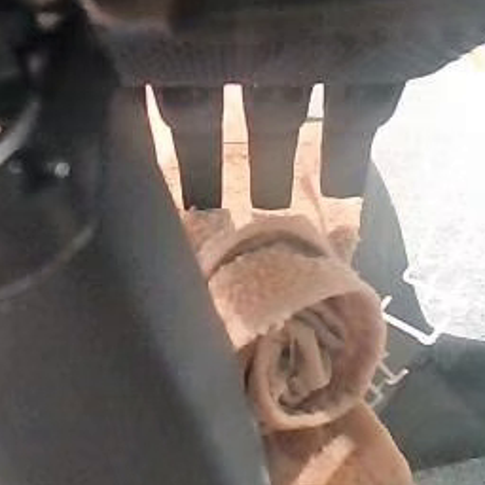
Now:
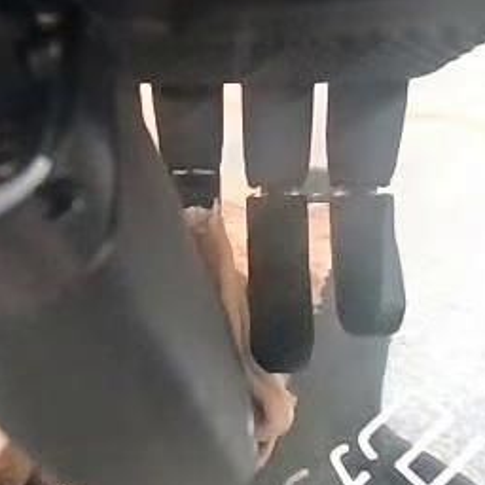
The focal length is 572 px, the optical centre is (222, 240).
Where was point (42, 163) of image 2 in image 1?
moved
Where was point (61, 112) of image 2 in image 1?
on the gripper
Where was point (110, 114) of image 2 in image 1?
on the gripper
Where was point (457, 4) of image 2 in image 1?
on the gripper
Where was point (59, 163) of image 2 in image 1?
moved
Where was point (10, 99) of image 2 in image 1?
on the gripper
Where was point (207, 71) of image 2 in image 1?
on the gripper
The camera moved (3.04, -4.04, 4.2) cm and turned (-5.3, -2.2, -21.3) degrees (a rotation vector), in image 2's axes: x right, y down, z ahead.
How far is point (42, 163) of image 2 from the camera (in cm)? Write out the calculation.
Match in image 1: it moved, so can't triangulate
Depth by eye ≈ 5.4 cm
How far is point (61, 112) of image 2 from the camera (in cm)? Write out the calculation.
Match in image 1: it moves with the camera, so can't triangulate
Depth by eye ≈ 5.5 cm
